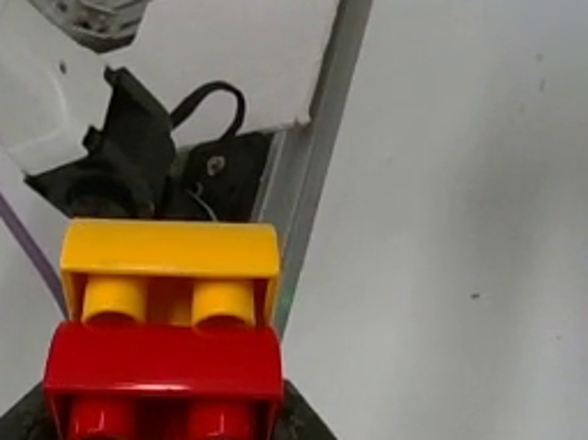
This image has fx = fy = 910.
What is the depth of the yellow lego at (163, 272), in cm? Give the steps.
Physical size ≈ 3.0 cm
Edge pixels: (62, 270), (277, 276)
Apparent size = √((277 − 62)² + (276 − 270)²) = 215 px
Distance from the camera = focal length × physical size / apparent size = 910 × 3.0 / 215 = 12.7 cm
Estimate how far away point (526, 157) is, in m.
0.505
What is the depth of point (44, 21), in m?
0.482
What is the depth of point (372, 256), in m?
0.536
